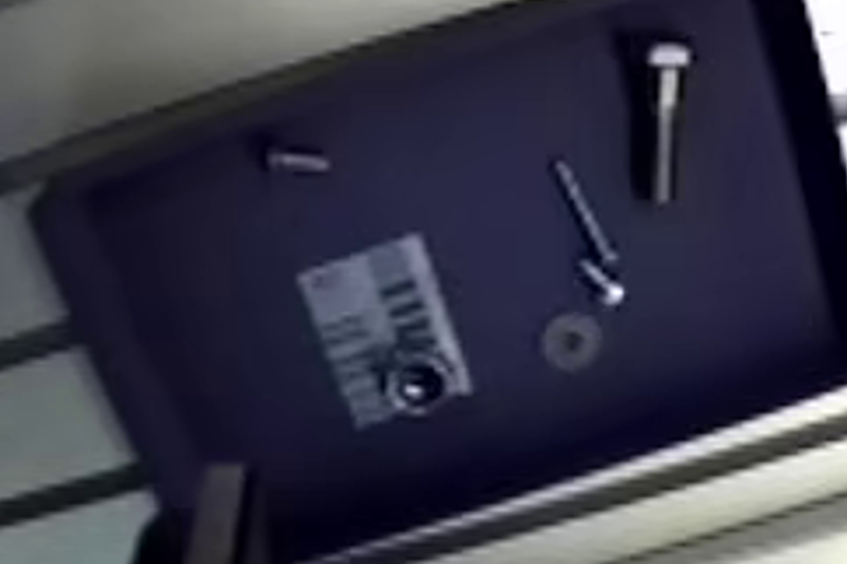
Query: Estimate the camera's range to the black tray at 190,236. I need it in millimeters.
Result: 371 mm
